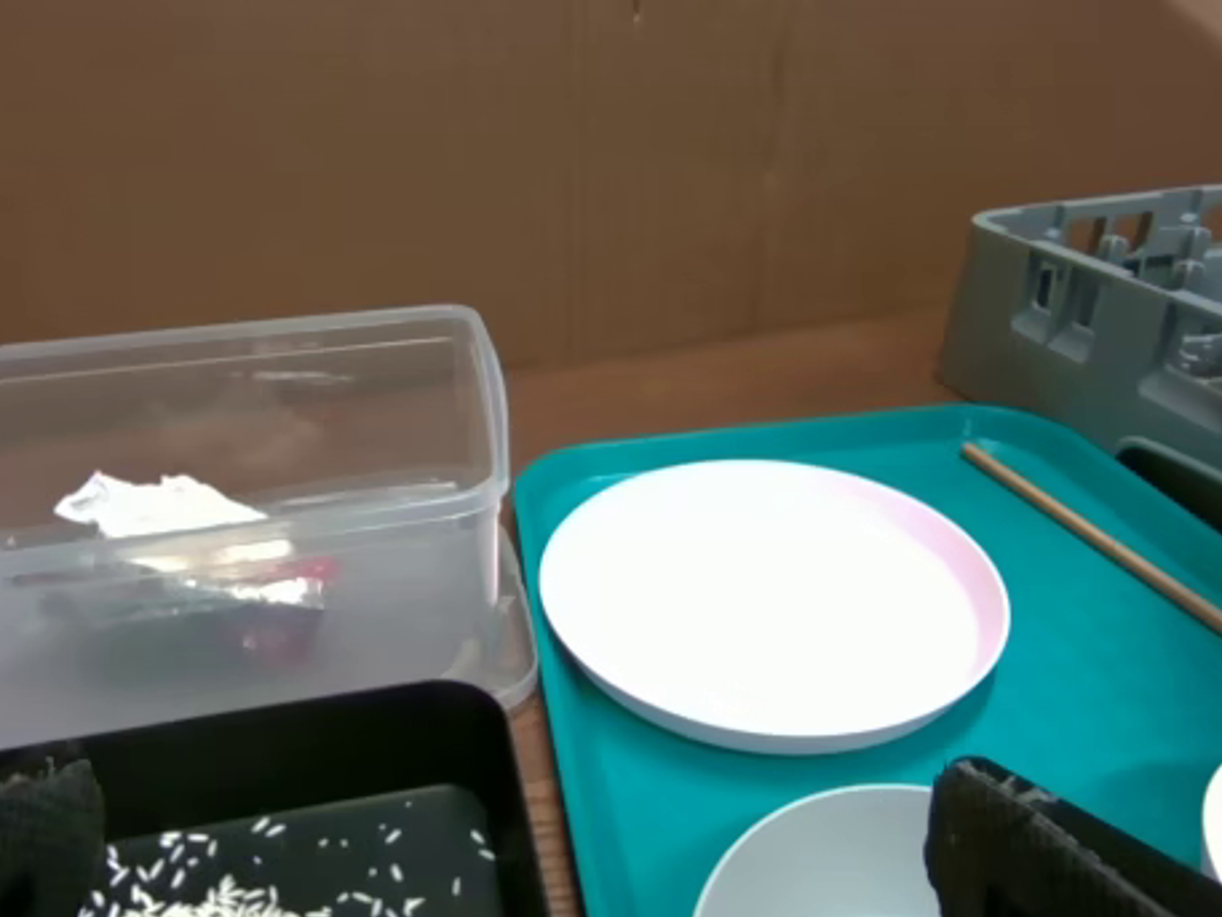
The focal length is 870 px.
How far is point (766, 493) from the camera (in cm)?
42.8
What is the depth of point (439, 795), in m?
0.30
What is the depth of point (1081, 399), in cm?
45.6
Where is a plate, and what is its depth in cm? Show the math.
Pixel: (774, 602)
Endpoints: (544, 606), (1006, 606)
Apparent span = 1006 − 544 = 462 px
Physical span ≈ 18.1 cm
Depth = focal length × physical span / apparent span = 870 × 18.1 / 462 = 34.1 cm
